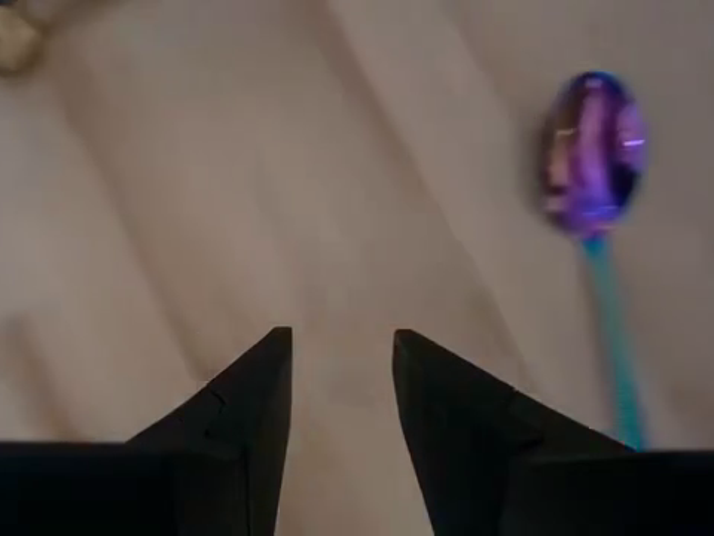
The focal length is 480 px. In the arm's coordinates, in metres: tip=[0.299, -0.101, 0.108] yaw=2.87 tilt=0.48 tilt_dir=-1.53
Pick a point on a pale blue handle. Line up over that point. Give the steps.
Pale blue handle: pixel (628, 425)
Where the gripper would land: (369, 340)
Offset right in the picture ≈ 0.110 m
Offset up in the picture ≈ -0.037 m
Picture right, in the arm's axes = (cos(yaw), sin(yaw)) = (cos(2.87), sin(2.87)) = (-0.963, 0.268)
Picture up, in the arm's axes = (-sin(yaw), cos(yaw)) = (-0.268, -0.963)
Move = offset right × picture right + offset up × picture up = 0.110 × (-0.963, 0.268) + (-0.037) × (-0.268, -0.963) = (-0.096, 0.065) m
Goal = tip + move = (0.299, -0.101) + (-0.096, 0.065) = (0.203, -0.036) m
Distance to move = √((-0.096)² + 0.065²) = 0.116 m
Already lined up (within 0.02 m)? 0.116 ≥ 0.02, so no
